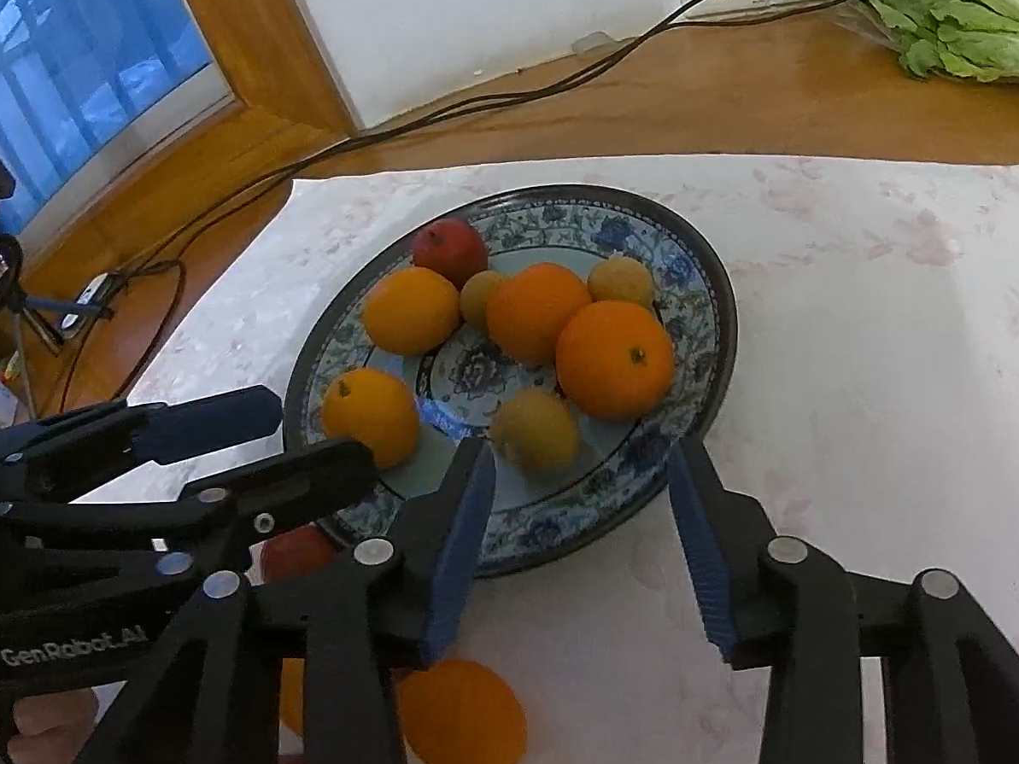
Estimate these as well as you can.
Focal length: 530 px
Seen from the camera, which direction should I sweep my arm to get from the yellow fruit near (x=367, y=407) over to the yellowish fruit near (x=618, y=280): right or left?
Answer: right
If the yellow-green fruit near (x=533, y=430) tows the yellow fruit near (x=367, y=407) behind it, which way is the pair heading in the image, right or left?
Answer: right
